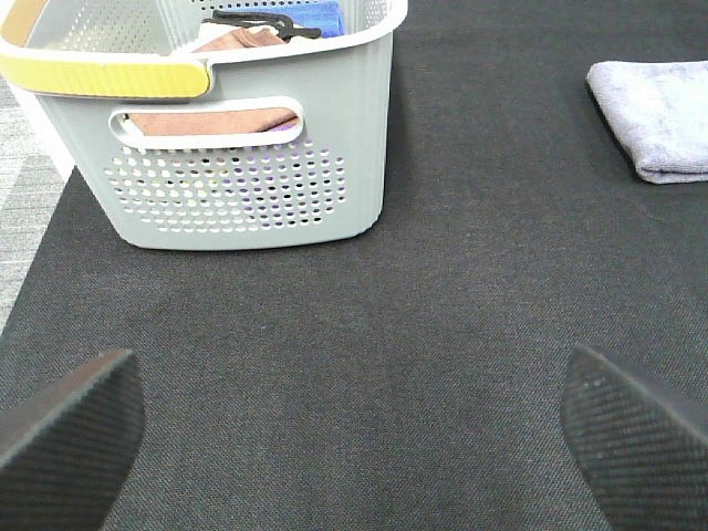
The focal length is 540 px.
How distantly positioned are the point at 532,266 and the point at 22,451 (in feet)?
1.306

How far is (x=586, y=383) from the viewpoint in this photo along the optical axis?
106 millimetres

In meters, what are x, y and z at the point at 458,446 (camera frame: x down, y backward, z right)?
(0.128, -0.343, 0.067)

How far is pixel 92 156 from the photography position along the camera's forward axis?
0.357m

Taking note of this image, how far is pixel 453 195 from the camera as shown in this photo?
47.8cm

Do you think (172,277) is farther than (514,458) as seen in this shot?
Yes

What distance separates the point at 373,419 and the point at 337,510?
5.8 centimetres

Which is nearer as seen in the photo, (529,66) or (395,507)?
(395,507)

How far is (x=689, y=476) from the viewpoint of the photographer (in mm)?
79

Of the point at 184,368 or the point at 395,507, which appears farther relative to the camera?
the point at 184,368

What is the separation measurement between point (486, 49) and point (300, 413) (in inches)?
18.21

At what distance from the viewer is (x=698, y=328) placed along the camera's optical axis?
389mm

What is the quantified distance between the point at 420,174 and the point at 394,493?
273mm

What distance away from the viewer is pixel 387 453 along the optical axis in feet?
1.121

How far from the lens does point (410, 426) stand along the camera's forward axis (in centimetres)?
35.2

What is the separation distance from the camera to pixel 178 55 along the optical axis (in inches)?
11.75

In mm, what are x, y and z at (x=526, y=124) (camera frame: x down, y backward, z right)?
(-114, -536, 170)
